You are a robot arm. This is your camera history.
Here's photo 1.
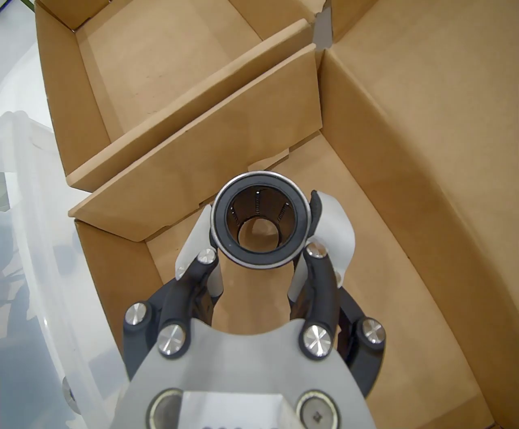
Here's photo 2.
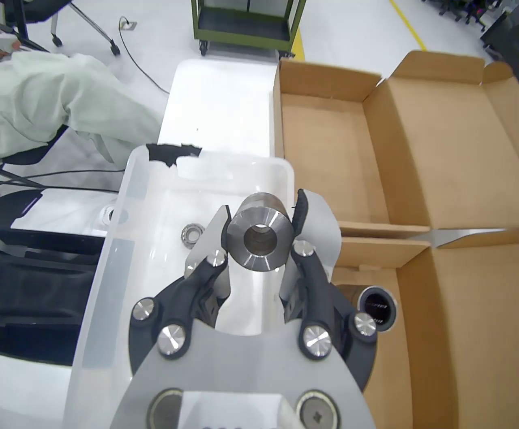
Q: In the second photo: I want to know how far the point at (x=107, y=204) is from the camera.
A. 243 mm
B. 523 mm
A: B.
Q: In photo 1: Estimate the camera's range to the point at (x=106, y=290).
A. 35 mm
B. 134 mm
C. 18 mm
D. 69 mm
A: B.
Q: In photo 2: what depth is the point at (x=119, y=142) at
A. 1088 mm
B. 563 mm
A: B.
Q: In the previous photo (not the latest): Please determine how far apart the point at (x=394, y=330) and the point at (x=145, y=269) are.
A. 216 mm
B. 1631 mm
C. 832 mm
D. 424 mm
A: A.
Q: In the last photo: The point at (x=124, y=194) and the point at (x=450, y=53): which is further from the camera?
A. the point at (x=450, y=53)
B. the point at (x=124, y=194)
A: A.
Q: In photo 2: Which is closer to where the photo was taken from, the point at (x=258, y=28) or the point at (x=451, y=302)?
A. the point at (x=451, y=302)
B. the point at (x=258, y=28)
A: A.
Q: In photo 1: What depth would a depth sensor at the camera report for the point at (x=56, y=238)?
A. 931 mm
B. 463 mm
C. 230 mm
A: C.
